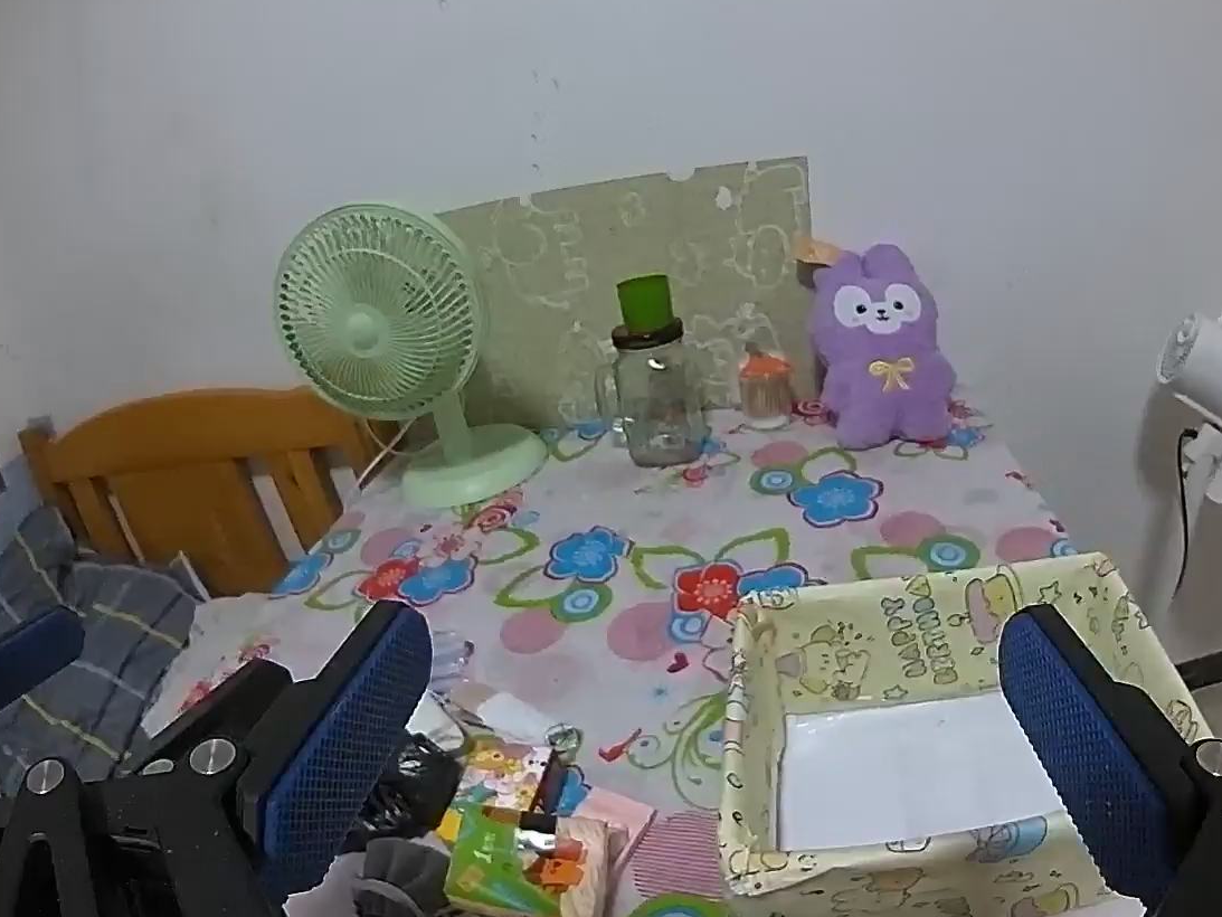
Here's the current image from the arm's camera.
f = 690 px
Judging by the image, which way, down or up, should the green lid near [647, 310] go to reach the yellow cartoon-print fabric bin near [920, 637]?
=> down
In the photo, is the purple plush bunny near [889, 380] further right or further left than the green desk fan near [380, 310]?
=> right
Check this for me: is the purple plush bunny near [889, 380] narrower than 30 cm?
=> Yes.
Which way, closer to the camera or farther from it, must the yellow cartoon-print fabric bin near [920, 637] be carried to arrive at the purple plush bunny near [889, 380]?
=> farther
